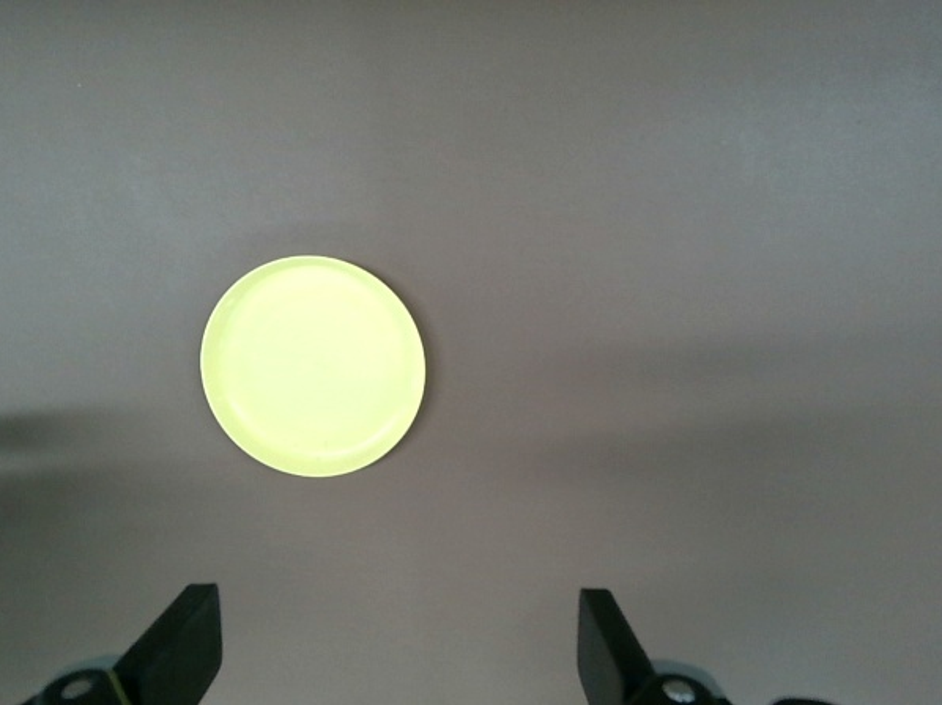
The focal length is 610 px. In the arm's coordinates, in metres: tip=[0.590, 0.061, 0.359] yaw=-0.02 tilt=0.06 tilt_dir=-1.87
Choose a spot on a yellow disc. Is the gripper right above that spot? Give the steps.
Yellow disc: pixel (311, 346)
Where the gripper would land: (436, 378)
Offset right in the picture ≈ -0.106 m
Offset up in the picture ≈ 0.029 m
Picture right, in the arm's axes = (cos(yaw), sin(yaw)) = (cos(-0.02), sin(-0.02)) = (1.000, -0.020)
Picture up, in the arm's axes = (-sin(yaw), cos(yaw)) = (0.020, 1.000)
Move = offset right × picture right + offset up × picture up = -0.106 × (1.000, -0.020) + 0.029 × (0.020, 1.000) = (-0.105, 0.031) m
Target = tip + move = (0.590, 0.061) + (-0.105, 0.031) = (0.485, 0.092) m
Length of the move = √((-0.105)² + 0.031²) = 0.109 m
Lined up (within 0.02 m)? 0.109 ≥ 0.02, so no
